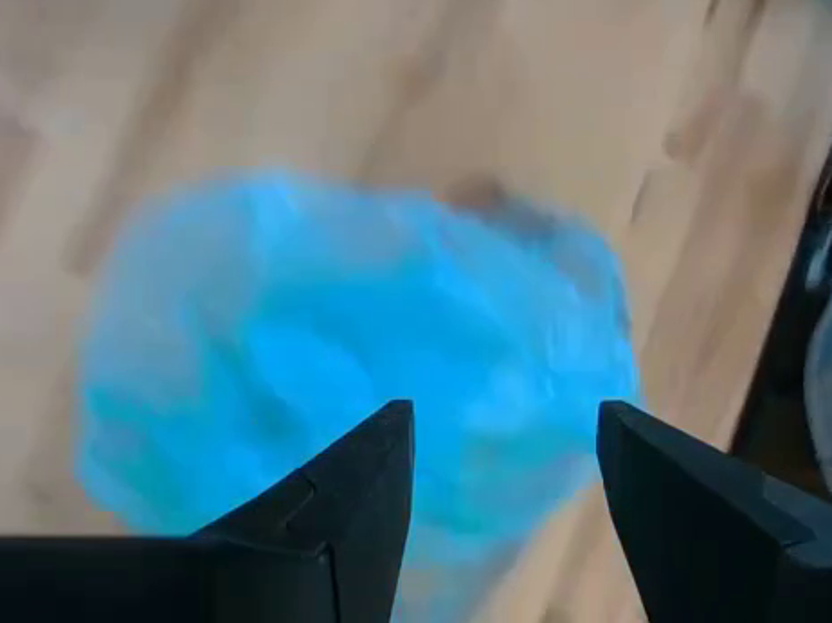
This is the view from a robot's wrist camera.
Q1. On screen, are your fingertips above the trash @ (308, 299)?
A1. no

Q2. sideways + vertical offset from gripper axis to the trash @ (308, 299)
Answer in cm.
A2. 6.6 to the left / 2.2 down

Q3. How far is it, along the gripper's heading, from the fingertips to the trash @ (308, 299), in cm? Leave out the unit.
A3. 14.5

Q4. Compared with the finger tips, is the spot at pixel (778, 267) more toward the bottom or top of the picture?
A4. top

